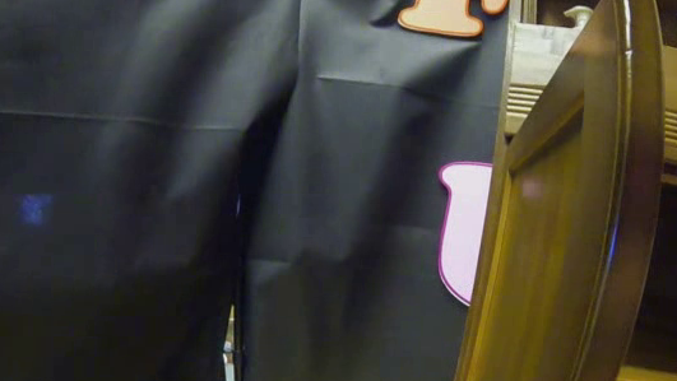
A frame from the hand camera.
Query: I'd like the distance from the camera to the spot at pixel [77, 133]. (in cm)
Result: 38
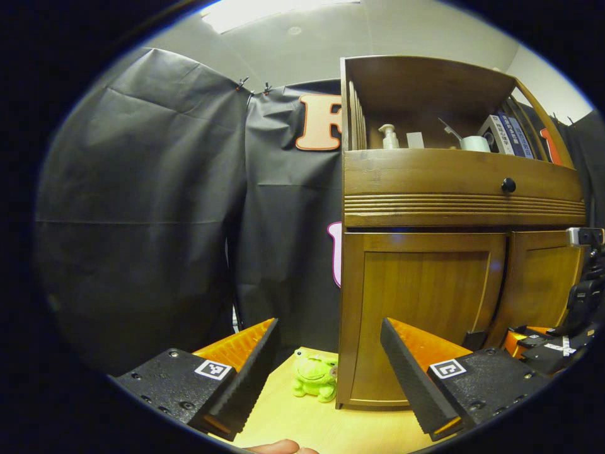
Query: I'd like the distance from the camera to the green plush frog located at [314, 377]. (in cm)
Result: 38
